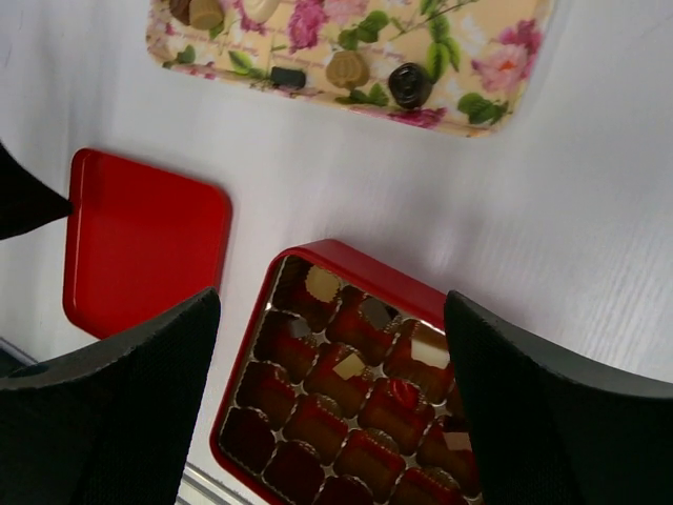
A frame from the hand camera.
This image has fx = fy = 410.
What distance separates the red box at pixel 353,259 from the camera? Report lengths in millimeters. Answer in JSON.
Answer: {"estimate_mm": 278}
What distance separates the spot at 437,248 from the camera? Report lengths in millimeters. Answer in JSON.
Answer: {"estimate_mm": 281}
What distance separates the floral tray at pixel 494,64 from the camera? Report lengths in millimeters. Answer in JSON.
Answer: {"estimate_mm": 251}
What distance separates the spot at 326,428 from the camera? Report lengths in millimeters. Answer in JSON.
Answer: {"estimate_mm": 293}
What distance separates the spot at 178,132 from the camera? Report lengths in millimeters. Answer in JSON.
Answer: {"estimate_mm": 354}
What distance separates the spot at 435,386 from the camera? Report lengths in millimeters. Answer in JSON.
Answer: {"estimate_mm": 270}
